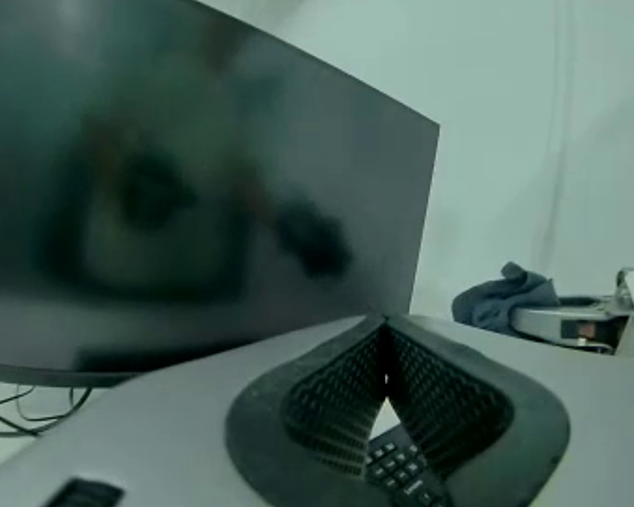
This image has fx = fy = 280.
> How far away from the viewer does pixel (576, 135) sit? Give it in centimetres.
38.0 centimetres
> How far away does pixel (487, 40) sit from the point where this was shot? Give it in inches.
21.4 inches
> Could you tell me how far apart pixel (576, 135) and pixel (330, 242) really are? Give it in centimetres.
54.0 centimetres
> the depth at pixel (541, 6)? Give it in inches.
15.1 inches
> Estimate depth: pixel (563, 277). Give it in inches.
16.9 inches
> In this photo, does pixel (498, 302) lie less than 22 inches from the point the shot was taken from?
yes
